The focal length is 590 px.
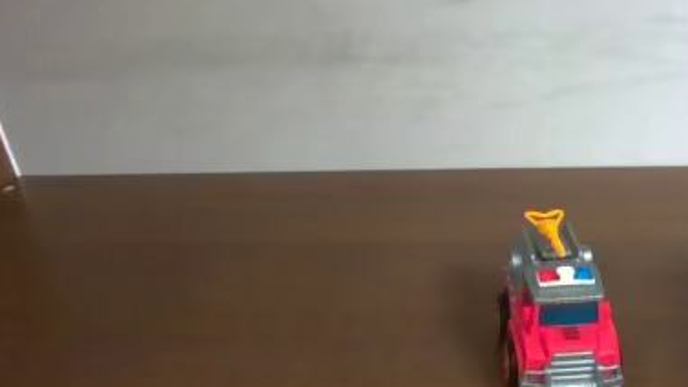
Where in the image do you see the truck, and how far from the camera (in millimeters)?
(559, 322), 309 millimeters

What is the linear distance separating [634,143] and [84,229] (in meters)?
0.545

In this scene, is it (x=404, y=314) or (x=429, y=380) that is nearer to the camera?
(x=429, y=380)

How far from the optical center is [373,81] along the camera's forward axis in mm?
610

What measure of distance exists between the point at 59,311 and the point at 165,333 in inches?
3.95

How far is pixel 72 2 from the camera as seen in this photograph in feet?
2.148

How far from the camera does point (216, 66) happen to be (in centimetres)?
64.5

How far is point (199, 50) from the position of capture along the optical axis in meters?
0.642

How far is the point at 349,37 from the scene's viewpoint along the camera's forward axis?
0.597m

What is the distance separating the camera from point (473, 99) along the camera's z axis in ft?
1.942

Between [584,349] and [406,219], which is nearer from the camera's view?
[584,349]

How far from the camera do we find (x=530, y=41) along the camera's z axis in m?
0.555

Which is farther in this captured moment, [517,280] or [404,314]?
[404,314]

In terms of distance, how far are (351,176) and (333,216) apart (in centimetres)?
9.3

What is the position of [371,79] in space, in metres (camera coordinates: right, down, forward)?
(0.029, -0.114, 0.609)

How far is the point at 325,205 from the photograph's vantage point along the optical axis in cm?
58.5

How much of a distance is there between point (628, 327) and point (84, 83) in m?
0.599

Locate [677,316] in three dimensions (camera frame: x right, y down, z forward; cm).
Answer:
(22.0, 8.1, 35.9)
